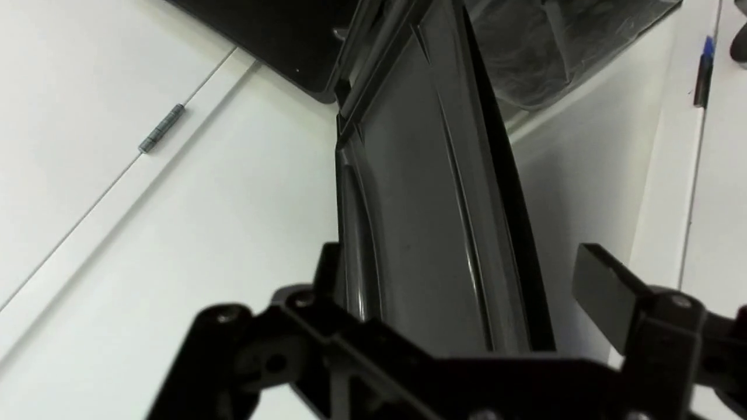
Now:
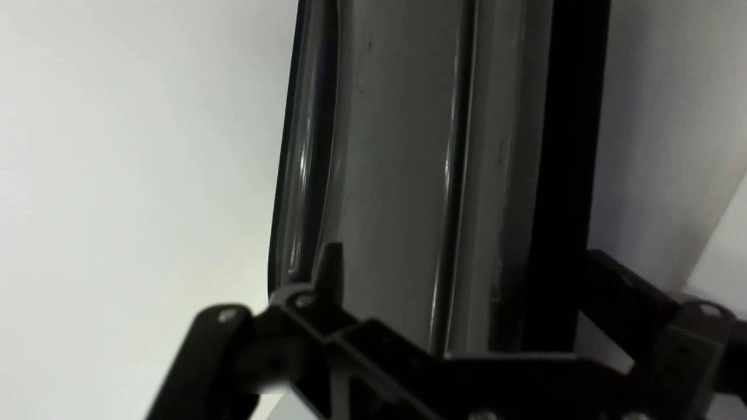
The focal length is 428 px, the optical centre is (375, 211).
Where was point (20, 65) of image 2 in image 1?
[146, 287]
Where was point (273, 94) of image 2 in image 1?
hidden
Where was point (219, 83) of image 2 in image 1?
[281, 269]
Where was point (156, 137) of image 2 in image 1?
hidden
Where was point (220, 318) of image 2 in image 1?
on the gripper
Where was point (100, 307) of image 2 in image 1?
out of view
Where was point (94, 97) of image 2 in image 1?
[196, 299]
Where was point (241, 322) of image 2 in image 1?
on the gripper
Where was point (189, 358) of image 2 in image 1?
on the gripper
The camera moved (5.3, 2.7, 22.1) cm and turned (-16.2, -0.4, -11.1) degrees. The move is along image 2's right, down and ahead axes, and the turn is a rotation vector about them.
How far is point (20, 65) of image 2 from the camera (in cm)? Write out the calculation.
Same point in image 1: (146, 287)
Lens distortion: small
Without the rotation = (146, 287) rotated by (16.2, 0.4, 11.1) degrees = (150, 120)
Disparity in x = 150 - 20 = 130 px
Pixels from centre = 150 - 375 = -225 px
Depth = (focal length * move right - pixels from centre * move ahead) / disparity = (428 * 5.3 - (-225) * 22.1) / 130 = (2268.4 - (-4972.5)) / 130 = 7240.9 / 130 = 55.7 cm
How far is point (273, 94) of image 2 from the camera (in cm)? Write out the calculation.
Same point in image 1: hidden, so can't triangulate
Estimated depth ≈ 66.5 cm
